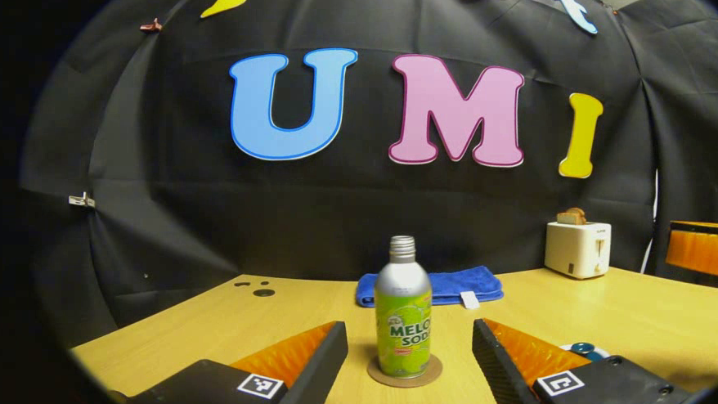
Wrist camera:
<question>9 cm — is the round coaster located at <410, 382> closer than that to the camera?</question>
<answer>nope</answer>
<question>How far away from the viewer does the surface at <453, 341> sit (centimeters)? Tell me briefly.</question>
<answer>From the lens, the surface at <453, 341> is about 31.9 cm away.</answer>
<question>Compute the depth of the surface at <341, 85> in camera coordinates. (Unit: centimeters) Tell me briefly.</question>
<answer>The z-distance from the camera to the surface at <341, 85> is 57.8 cm.</answer>
